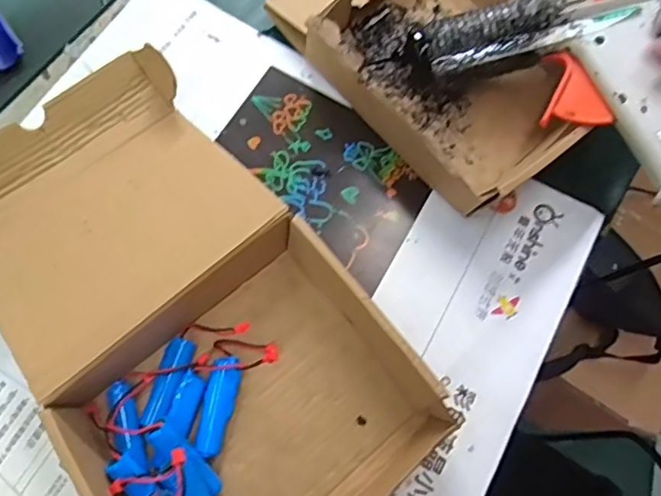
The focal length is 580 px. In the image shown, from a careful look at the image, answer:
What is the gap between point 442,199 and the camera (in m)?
0.391

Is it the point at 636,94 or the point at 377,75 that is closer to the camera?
the point at 636,94

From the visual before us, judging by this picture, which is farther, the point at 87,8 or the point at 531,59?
the point at 87,8

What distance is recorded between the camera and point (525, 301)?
1.241 feet

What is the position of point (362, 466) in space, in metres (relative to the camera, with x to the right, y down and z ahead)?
(0.018, 0.123, 0.344)

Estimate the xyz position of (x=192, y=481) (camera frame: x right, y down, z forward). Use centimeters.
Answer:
(-7.2, 12.1, 31.6)

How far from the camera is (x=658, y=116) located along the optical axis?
33.5 centimetres

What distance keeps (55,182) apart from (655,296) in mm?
712

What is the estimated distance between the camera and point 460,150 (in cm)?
40.6

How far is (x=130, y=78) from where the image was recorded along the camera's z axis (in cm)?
38.4

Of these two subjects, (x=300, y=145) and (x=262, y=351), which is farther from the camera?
(x=300, y=145)

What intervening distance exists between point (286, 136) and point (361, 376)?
0.167 meters

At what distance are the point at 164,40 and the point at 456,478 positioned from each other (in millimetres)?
345

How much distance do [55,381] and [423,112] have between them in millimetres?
287

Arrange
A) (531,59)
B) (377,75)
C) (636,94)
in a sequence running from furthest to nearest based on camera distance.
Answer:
(377,75), (531,59), (636,94)

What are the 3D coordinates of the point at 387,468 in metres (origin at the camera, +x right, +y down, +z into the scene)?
(0.033, 0.124, 0.345)

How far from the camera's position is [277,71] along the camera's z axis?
0.416 metres

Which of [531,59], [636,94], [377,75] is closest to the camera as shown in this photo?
[636,94]

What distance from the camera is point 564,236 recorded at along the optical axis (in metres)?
0.392

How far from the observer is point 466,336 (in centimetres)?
37.1

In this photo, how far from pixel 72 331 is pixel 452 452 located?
0.735 ft

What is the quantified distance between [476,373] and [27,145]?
31.6 centimetres

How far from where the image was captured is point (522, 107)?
41.8 centimetres
